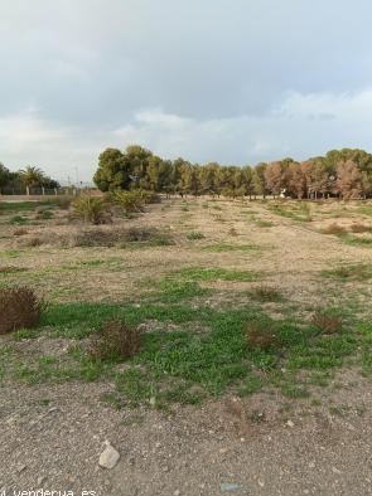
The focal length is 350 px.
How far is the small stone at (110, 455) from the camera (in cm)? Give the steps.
Edges: (111, 443), (101, 467)
True size ~ 20.2 cm
Size in the image = sqrt((111 - 101)**2 + (467 - 443)**2) = 26 px
Distance from the camera = focal length * true size / size in the image = 350 * 20.2 / 26 = 271.9 cm
